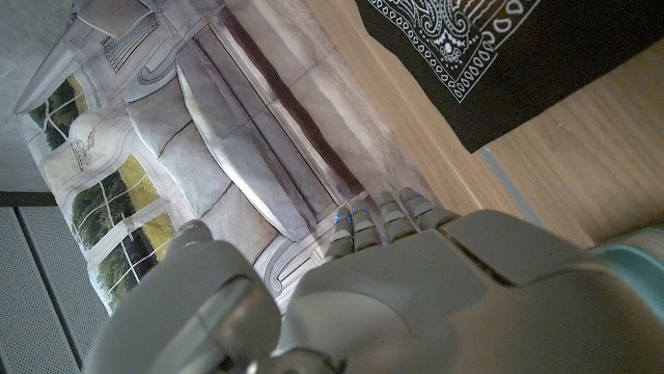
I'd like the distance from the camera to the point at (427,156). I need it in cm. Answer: 41.5
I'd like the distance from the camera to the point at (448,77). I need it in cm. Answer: 22.9
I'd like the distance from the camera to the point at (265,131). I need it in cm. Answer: 55.7
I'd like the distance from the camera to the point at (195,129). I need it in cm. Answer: 58.2
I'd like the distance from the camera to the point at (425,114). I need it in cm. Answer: 32.9
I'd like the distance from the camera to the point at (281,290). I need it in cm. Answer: 53.2
